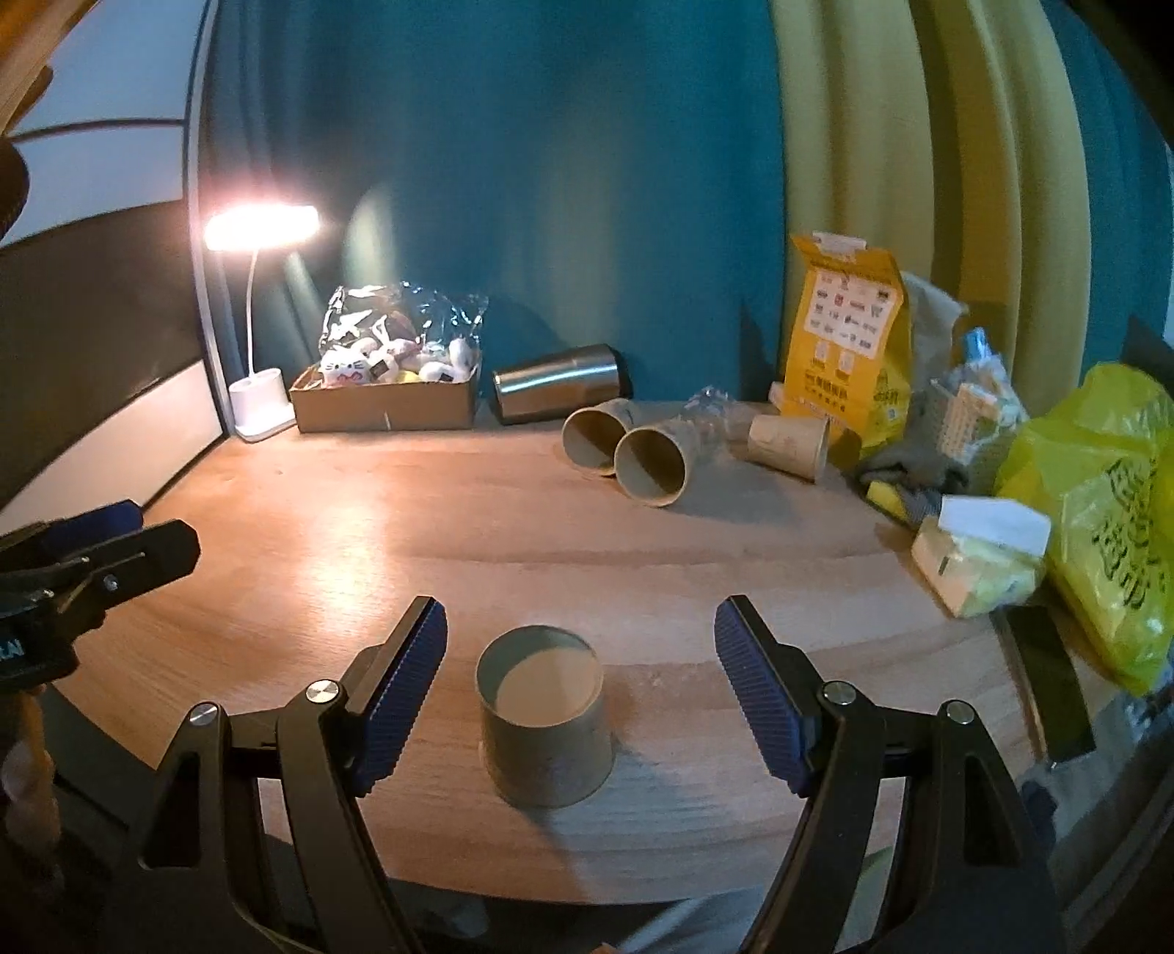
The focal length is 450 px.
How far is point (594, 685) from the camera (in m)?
0.171
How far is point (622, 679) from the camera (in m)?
0.262
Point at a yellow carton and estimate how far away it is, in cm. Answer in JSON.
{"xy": [852, 344], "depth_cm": 42.0}
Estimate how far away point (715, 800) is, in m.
0.189
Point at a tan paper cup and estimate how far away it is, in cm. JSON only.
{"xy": [544, 723], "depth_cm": 15.5}
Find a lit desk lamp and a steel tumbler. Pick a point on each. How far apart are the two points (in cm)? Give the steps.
Lit desk lamp: at (257, 227), depth ≈ 39.4 cm
Steel tumbler: at (557, 380), depth ≈ 54.9 cm
Offset across the image ≈ 42.7 cm
Depth offset = 54.9 - 39.4 = 15.5 cm
Straight-line distance = √(offset across the image² + depth offset²) = √(42.7² + 15.5²) = 45.4 cm
